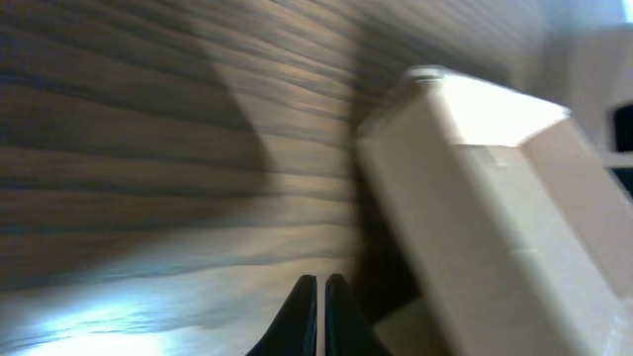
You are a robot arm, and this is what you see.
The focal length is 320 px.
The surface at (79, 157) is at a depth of 8 centimetres.
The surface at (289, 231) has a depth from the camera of 13 centimetres.
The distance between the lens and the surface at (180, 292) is 10 centimetres.
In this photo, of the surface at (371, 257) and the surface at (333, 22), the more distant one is the surface at (371, 257).
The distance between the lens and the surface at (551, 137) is 24 centimetres.
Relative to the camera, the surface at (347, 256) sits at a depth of 16 centimetres.
